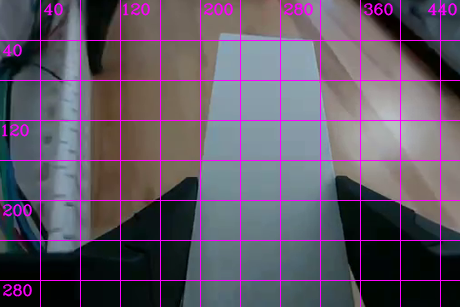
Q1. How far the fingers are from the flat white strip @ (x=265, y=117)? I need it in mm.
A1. 29

